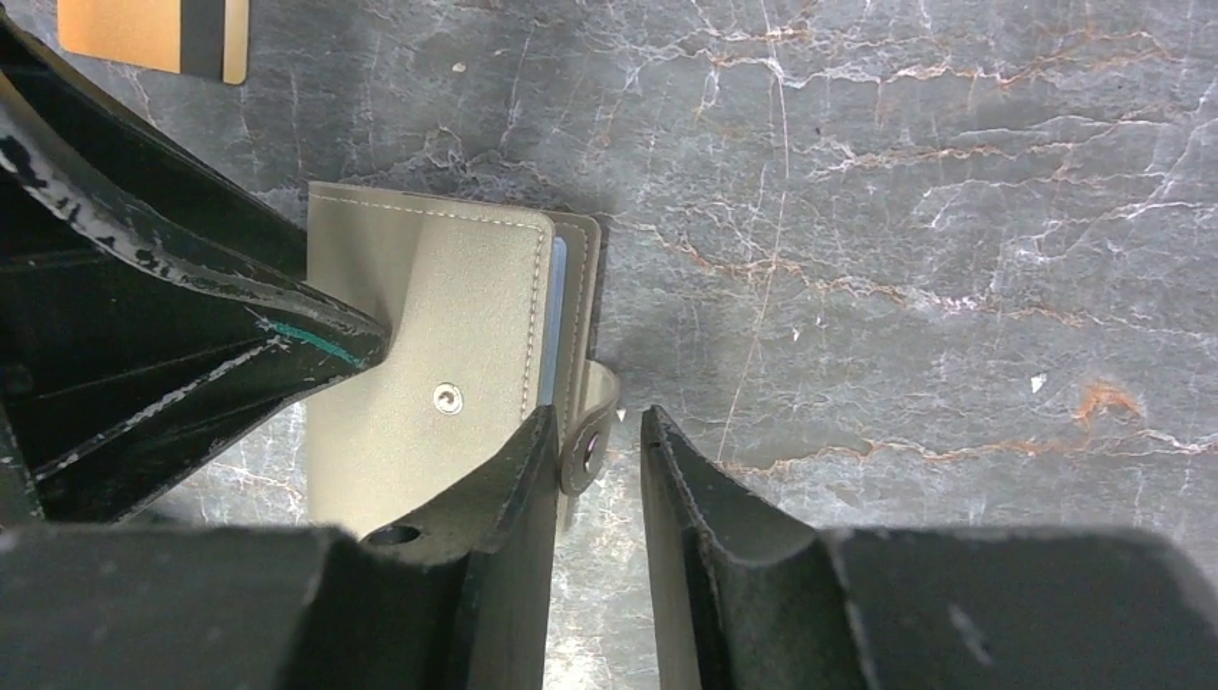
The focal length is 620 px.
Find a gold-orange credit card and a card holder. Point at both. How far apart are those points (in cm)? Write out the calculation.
Gold-orange credit card: pixel (184, 36), depth ≈ 17.2 cm
Card holder: pixel (433, 262), depth ≈ 16.0 cm
Difference across the image ≈ 9.8 cm
Depth difference = 17.2 - 16.0 = 1.2 cm
Distance = sqrt(difference across the image^2 + depth difference^2) = sqrt(9.8^2 + 1.2^2) = 9.9 cm
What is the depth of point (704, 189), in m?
0.174
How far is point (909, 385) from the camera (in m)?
0.184
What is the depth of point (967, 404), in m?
0.184
